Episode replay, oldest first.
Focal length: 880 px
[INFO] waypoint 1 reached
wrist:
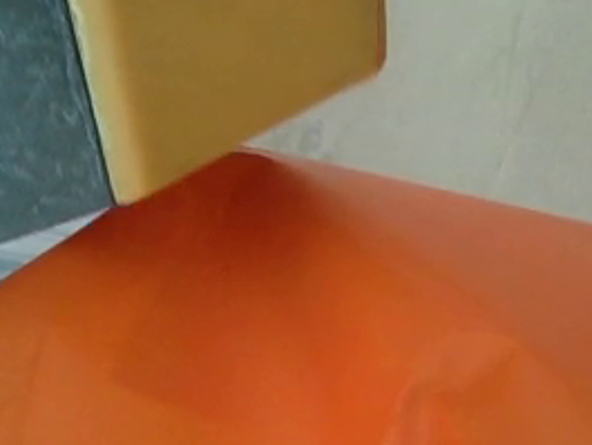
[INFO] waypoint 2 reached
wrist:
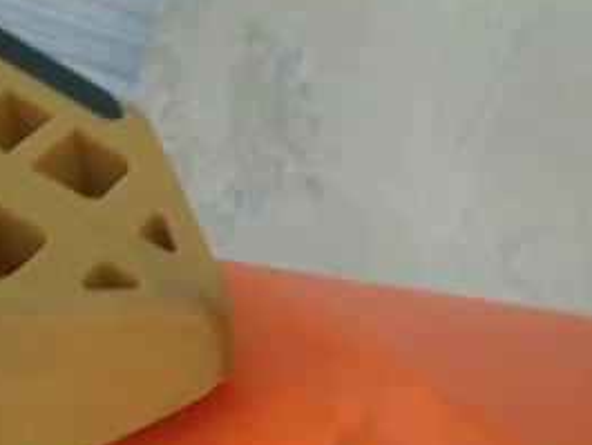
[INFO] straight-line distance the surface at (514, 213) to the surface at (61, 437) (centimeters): 22
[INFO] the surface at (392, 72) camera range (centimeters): 39
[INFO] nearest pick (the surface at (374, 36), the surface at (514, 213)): surface at (514, 213)
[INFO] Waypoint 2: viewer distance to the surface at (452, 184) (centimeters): 34
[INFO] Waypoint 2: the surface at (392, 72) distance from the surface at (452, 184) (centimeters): 7
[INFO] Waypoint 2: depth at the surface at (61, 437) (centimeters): 11
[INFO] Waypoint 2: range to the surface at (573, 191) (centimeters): 28
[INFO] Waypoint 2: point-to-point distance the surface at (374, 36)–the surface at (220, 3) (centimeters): 18
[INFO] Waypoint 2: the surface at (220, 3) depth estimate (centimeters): 55
